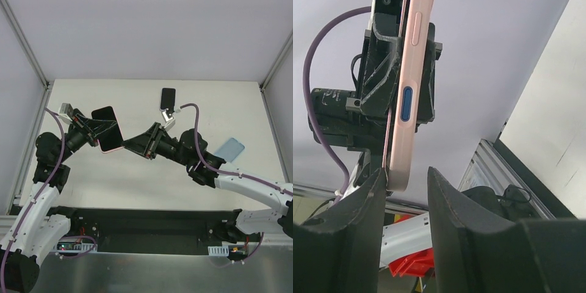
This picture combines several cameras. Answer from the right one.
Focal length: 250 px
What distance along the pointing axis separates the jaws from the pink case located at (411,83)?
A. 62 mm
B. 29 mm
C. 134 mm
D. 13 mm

B.

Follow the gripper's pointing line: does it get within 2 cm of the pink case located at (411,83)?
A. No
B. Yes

A.

